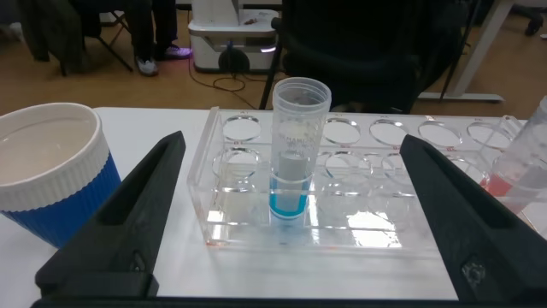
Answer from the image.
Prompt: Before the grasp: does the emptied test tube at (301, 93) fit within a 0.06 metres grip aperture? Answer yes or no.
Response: Yes

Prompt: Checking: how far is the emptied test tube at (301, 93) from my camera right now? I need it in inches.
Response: 5.9 inches

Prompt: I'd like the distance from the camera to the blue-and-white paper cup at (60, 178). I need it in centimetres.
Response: 14.8 centimetres

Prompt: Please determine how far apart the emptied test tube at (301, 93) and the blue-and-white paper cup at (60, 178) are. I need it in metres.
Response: 0.139 metres

